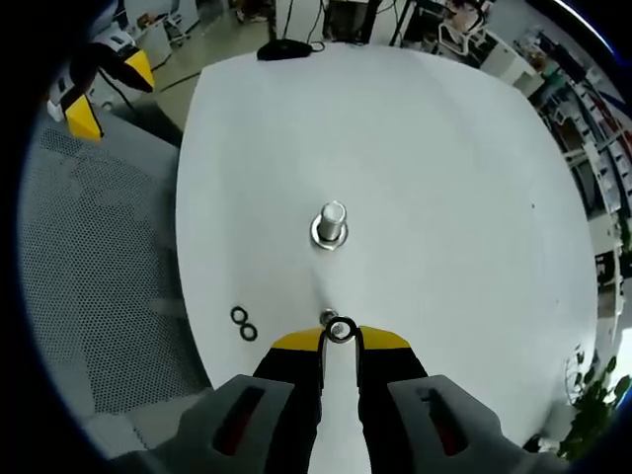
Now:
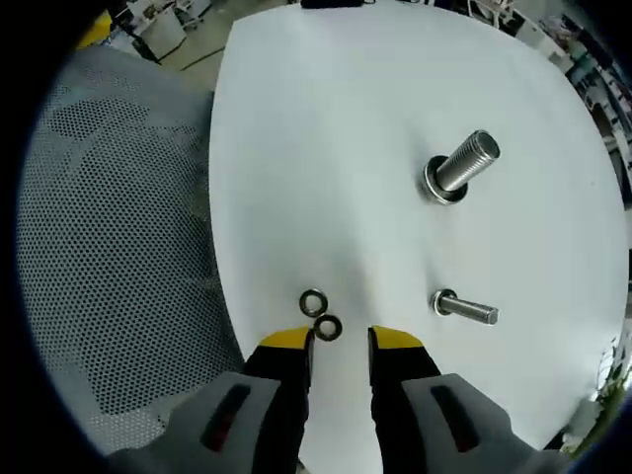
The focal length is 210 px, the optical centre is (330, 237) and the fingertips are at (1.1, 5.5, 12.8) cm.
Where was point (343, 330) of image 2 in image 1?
[259, 335]
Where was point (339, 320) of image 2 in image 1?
[255, 327]
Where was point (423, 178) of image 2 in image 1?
[311, 231]
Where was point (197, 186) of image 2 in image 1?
[167, 222]
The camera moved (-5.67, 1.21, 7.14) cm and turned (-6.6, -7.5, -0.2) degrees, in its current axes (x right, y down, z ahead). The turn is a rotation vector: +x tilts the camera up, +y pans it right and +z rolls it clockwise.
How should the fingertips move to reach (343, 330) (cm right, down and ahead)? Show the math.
Same point in image 1: (259, 335)
Lens distortion: too large to triangulate
Depth ≈ 13.7 cm
Right of the camera ≈ 0.9 cm
Down from the camera ≈ 6.6 cm
Offset = (right, down, depth) − fingertips = (0.9, 6.6, 13.7) − (1.1, 5.5, 12.8) = (-0.2, 1.1, 0.9) cm
Between the fingers? maybe
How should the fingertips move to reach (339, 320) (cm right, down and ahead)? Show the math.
Same point in image 1: (255, 327)
Lens distortion: too large to triangulate
Depth ≈ 13.7 cm
Right of the camera ≈ 0.6 cm
Down from the camera ≈ 5.8 cm
Offset = (right, down, depth) − fingertips = (0.6, 5.8, 13.7) − (1.1, 5.5, 12.8) = (-0.5, 0.3, 0.9) cm
Between the fingers? maybe
